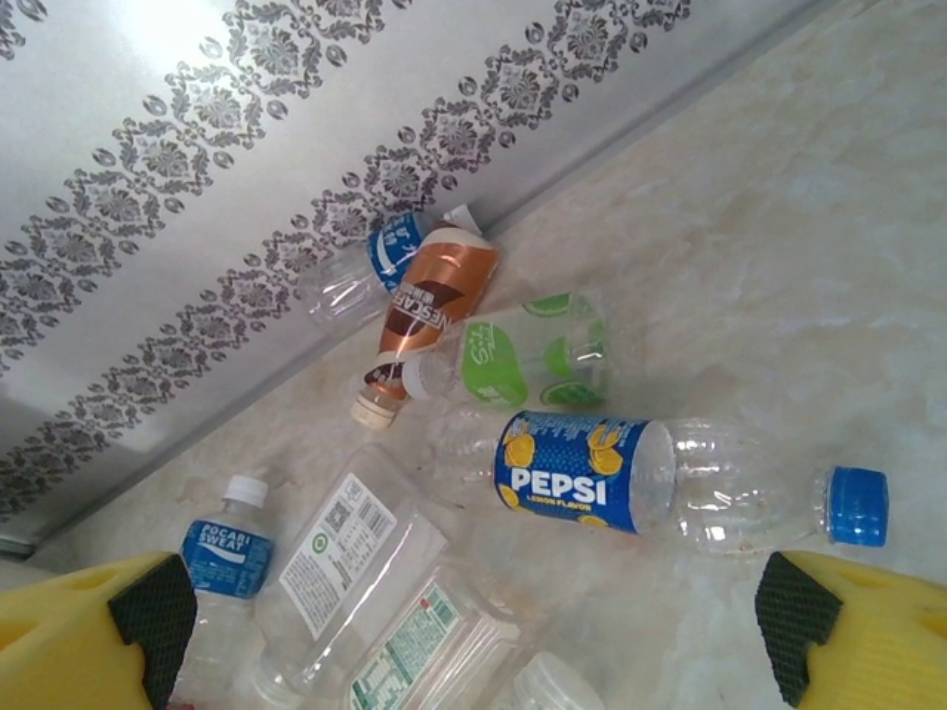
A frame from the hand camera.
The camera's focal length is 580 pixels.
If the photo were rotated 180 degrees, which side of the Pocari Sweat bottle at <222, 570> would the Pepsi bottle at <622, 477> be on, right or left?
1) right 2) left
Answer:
2)
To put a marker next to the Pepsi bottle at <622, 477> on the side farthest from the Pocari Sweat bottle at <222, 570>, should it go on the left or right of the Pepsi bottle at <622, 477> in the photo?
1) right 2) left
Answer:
1)
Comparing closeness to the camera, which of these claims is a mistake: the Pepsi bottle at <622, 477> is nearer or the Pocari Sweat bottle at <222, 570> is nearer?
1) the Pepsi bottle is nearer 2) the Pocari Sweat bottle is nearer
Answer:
2)
